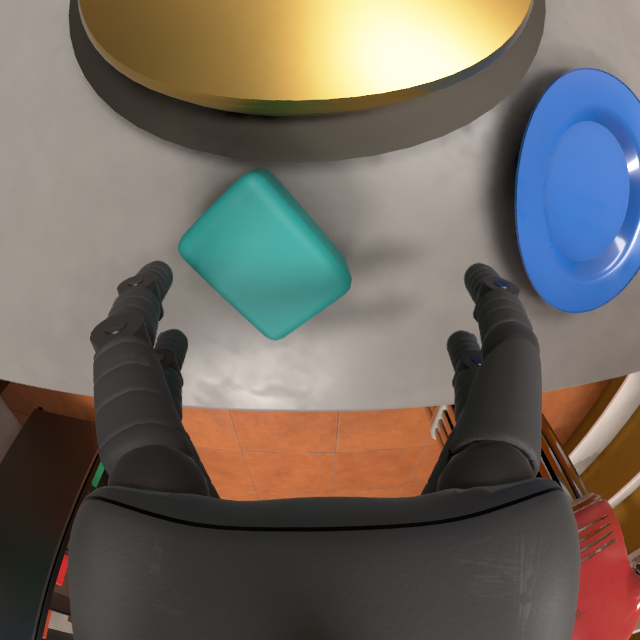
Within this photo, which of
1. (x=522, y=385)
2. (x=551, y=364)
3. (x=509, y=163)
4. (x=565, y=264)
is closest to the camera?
(x=522, y=385)

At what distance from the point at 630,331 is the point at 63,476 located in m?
2.375

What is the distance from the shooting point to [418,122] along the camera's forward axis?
0.132 m

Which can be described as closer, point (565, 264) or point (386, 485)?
point (565, 264)

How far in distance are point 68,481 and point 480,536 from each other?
2141 millimetres

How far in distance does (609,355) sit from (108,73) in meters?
0.528

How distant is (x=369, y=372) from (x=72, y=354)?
0.907ft

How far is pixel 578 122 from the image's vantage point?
12.1 centimetres

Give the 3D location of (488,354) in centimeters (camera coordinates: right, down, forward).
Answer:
(4.4, 0.9, 7.1)

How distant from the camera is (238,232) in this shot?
13.3 centimetres

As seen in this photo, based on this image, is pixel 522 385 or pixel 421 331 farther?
pixel 421 331

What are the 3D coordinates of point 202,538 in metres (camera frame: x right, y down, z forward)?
(-0.014, 0.025, 0.027)

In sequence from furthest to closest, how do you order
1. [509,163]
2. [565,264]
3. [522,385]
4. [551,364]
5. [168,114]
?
[551,364] → [565,264] → [509,163] → [168,114] → [522,385]

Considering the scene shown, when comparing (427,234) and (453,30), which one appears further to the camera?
(427,234)

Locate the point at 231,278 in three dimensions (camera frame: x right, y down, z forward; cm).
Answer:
(-4.4, -2.1, 14.6)

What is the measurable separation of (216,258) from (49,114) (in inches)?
7.01

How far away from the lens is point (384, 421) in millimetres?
1648

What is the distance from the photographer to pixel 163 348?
0.126 m

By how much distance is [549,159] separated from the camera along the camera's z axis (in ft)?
0.456

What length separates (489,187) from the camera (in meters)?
0.158

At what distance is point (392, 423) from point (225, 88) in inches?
69.90

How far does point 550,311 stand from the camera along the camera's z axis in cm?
20.9

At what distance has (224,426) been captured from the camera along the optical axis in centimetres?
164.6
